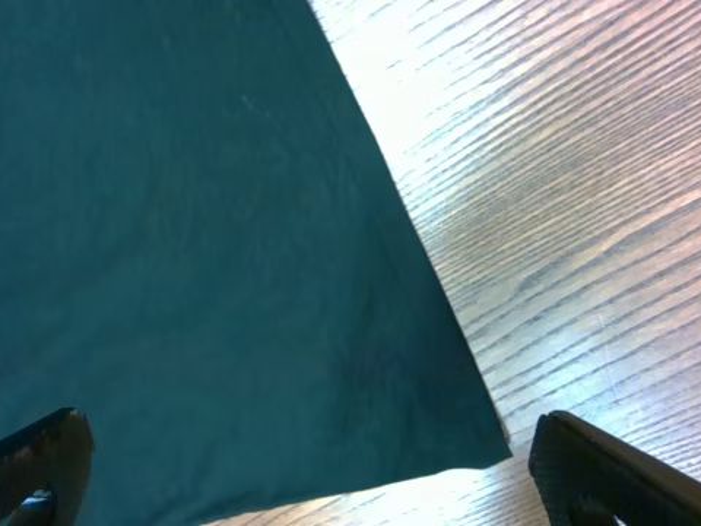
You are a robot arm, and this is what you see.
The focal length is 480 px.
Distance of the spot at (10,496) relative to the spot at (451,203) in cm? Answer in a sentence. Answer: The spot at (451,203) and the spot at (10,496) are 22.9 centimetres apart.
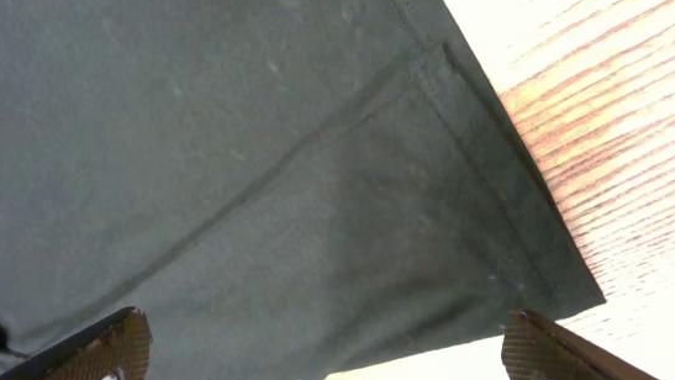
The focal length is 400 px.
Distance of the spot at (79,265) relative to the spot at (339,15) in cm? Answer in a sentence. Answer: The spot at (339,15) and the spot at (79,265) are 24.8 centimetres apart.
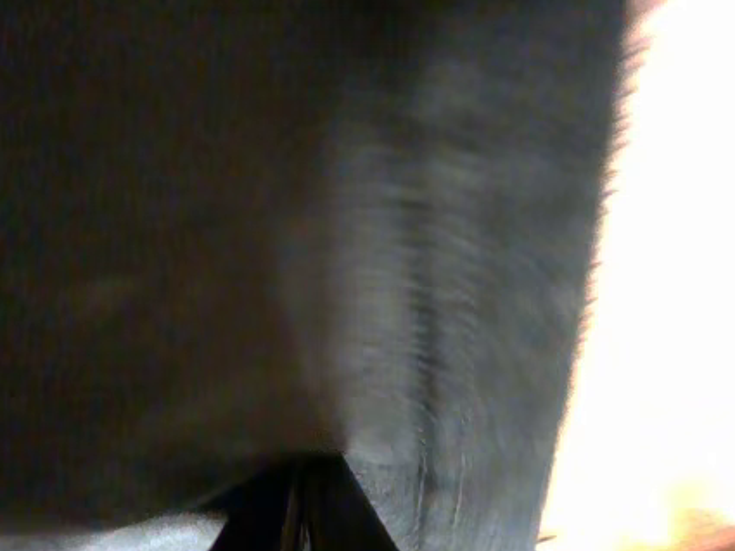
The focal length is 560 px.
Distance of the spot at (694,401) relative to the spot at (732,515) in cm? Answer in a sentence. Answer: The spot at (732,515) and the spot at (694,401) are 9.0 centimetres apart.
